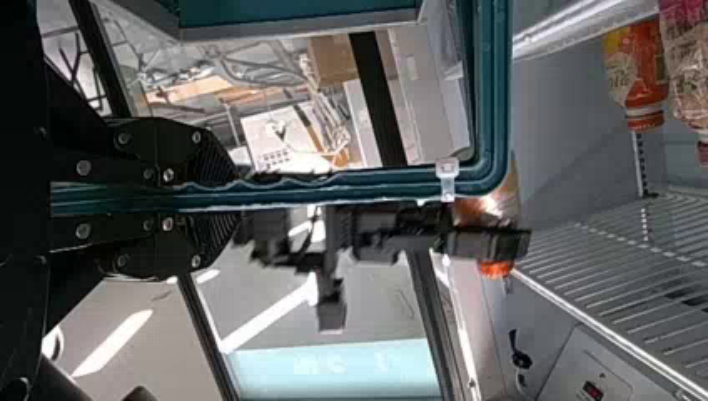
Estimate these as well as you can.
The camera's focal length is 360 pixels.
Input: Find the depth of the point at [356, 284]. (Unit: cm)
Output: 141.9 cm
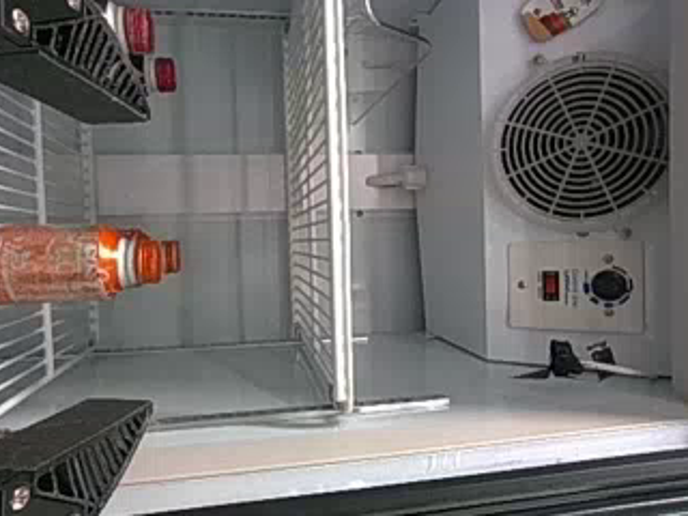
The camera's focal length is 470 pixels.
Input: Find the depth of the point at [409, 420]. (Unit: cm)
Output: 38.4 cm
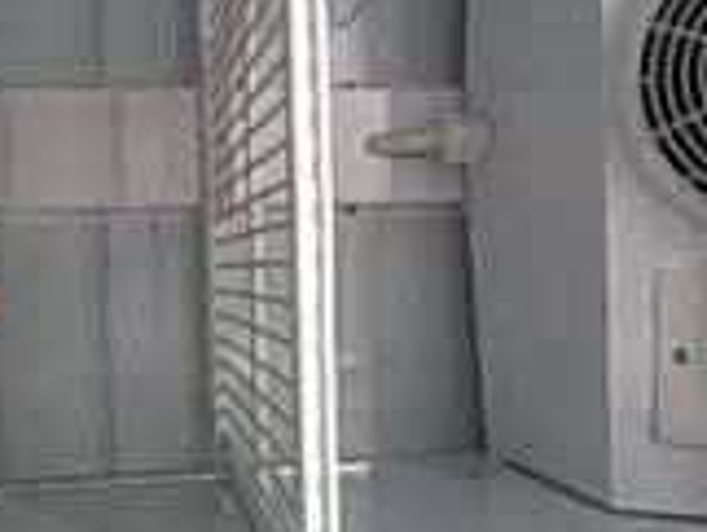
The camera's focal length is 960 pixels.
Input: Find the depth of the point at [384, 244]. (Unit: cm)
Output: 73.1 cm
